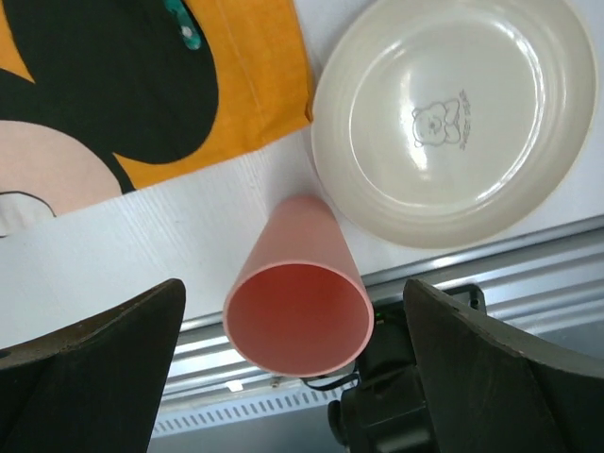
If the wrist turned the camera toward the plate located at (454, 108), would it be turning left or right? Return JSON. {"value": "right"}
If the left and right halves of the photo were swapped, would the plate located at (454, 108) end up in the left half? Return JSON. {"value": "yes"}
